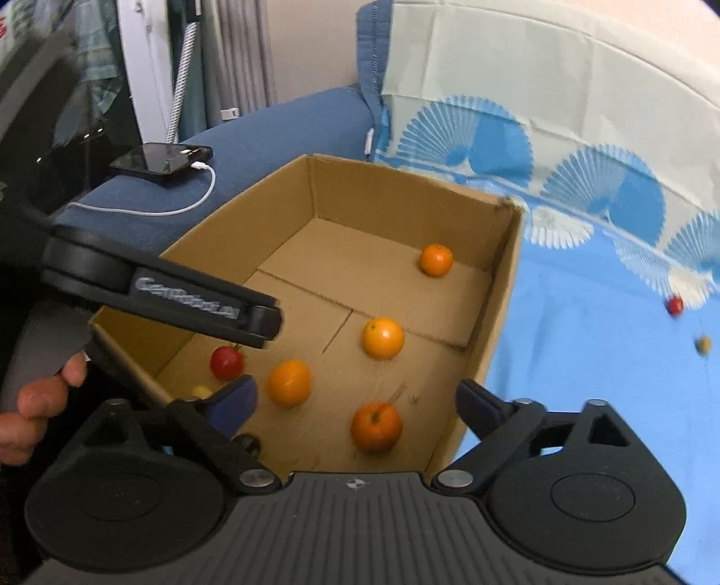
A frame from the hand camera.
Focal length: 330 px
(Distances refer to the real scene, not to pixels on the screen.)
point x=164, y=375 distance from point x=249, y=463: 290 mm
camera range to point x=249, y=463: 62 mm
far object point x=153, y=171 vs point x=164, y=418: point x=153, y=171
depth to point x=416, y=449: 246 mm
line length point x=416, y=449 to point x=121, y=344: 266 mm
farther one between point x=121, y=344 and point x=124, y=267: point x=121, y=344
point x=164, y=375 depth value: 294 mm
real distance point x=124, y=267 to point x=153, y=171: 301 mm
